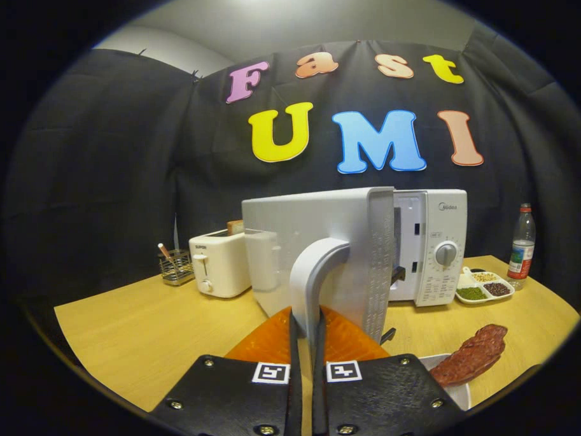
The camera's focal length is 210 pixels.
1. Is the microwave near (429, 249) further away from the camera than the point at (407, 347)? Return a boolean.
True
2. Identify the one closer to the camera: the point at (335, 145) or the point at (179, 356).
The point at (179, 356).
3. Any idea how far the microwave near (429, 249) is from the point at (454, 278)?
85 millimetres.
